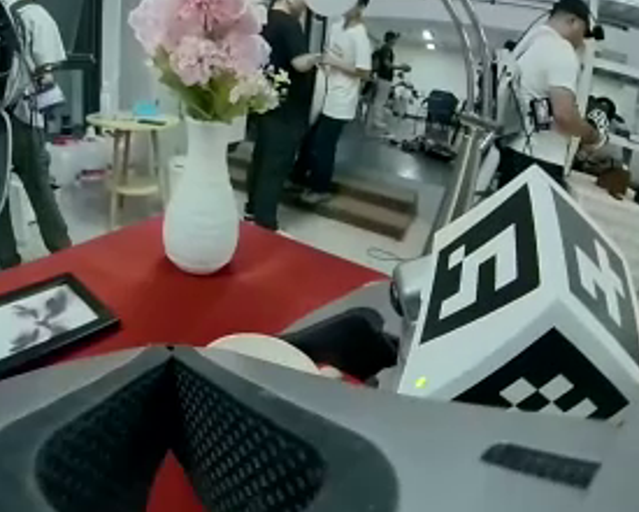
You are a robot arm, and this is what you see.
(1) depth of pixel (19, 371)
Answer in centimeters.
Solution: 23.8
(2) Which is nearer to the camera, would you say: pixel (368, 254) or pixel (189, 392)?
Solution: pixel (189, 392)
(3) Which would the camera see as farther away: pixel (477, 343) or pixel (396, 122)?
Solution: pixel (396, 122)
